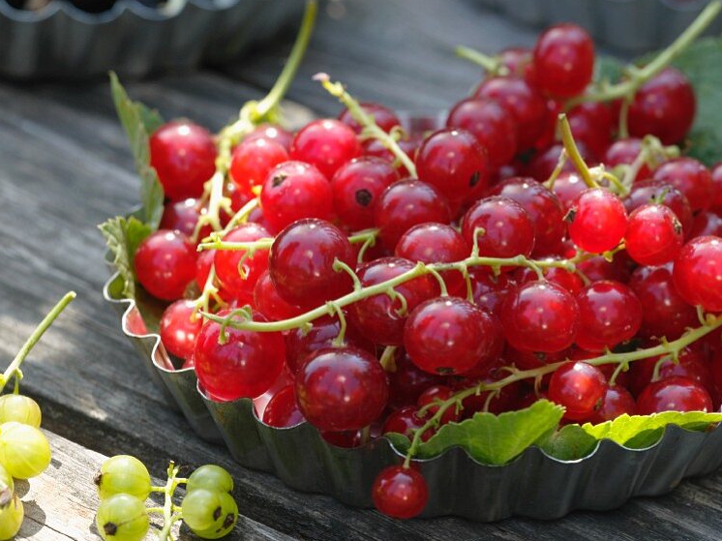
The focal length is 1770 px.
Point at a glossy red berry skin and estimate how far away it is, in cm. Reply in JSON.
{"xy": [449, 336], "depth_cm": 23.7}
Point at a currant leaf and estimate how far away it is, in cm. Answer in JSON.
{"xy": [495, 435], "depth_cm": 24.2}
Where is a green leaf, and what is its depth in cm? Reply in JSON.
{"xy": [626, 431], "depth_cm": 24.8}
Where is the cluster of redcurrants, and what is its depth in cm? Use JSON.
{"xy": [469, 258], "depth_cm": 24.5}
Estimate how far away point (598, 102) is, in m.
0.304
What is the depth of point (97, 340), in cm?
29.5
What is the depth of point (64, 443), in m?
0.269
